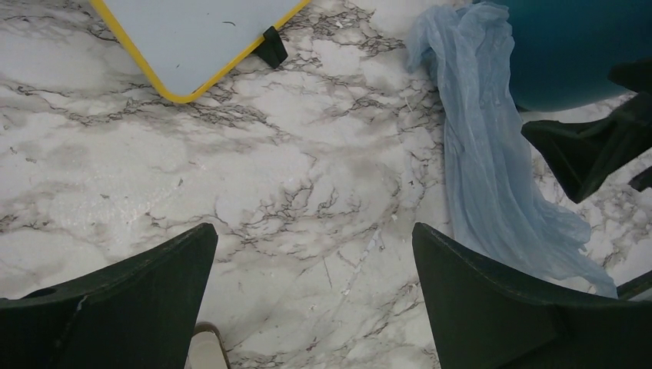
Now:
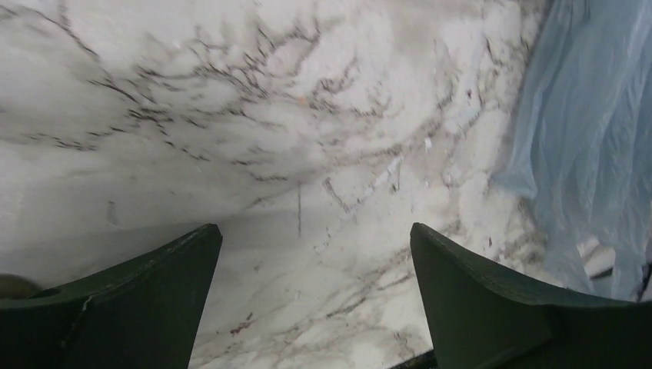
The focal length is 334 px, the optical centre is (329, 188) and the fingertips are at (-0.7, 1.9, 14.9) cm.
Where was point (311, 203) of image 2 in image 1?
[332, 266]
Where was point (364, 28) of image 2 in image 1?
[334, 173]
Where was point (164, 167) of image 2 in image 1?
[258, 262]
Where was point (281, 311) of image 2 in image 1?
[333, 335]
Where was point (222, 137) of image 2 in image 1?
[280, 243]
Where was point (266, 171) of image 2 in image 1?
[304, 254]
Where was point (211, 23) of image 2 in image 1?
[265, 196]
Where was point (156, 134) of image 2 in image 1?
[252, 248]
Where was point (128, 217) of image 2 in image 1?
[247, 289]
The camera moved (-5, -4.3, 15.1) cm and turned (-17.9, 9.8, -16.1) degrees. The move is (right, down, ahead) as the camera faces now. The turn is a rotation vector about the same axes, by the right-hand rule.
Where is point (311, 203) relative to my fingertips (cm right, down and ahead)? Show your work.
Match in image 1: (332, 266)
Lens distortion: small
Without the rotation = (332, 266) rotated by (17.9, -9.8, 16.1) degrees = (268, 151)
Parallax in y = 151 - 203 = -52 px
Pixels from centre = 151 - 188 = -37 px
Depth = (focal length * move down - pixels from centre * move ahead) / parallax = (334 * (-4.3) - (-37) * 15.1) / (-52) = (-1436.2 - (-558.7)) / (-52) = -877.5 / (-52) = 16.9 cm
Right of the camera = (x - centre x) * depth / focal length = (311 - 329) * 16.9 / 334 = -0.9 cm
Down from the camera = (y - centre y) * depth / focal length = (203 - 188) * 16.9 / 334 = 0.8 cm
Offset = (right, down, depth) - fingertips = (-0.9, 0.8, 16.9) - (-0.7, 1.9, 14.9) = (-0.2, -1.1, 2.0) cm
Would the fingertips close on that exact spot? no
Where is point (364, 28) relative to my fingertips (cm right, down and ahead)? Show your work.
Match in image 1: (334, 173)
Lens distortion: small
Without the rotation = (334, 173) rotated by (17.9, -9.8, 16.1) degrees = (295, 57)
Parallax in x = 295 - 364 = -69 px
Pixels from centre = 295 - 329 = -34 px
Depth = (focal length * move right - pixels from centre * move ahead) / parallax = (334 * (-5) - (-34) * 15.1) / (-69) = (-1670 - (-513.4)) / (-69) = -1156.6 / (-69) = 16.8 cm
Right of the camera = (x - centre x) * depth / focal length = (364 - 329) * 16.8 / 334 = 1.8 cm
Down from the camera = (y - centre y) * depth / focal length = (28 - 188) * 16.8 / 334 = -8.0 cm
Offset = (right, down, depth) - fingertips = (1.8, -8.0, 16.8) - (-0.7, 1.9, 14.9) = (2.5, -9.9, 1.9) cm
Would the fingertips close on that exact spot? no
